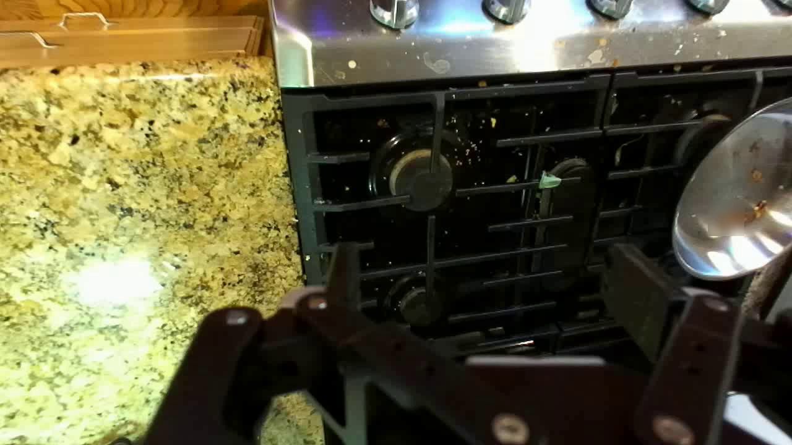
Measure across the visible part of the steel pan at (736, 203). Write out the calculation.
True size ~ 21.8 cm
Opposite edges: (731, 130), (731, 279)
Size in the image = 279 - 130 = 149 px
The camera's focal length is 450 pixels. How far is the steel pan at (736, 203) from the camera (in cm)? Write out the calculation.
Depth = focal length * true size / size in the image = 450 * 21.8 / 149 = 65.8 cm
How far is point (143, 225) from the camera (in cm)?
52.6
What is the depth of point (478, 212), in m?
0.61
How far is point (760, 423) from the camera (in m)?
0.67
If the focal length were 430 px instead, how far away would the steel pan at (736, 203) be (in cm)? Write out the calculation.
Depth = focal length * true size / size in the image = 430 * 21.8 / 149 = 62.9 cm
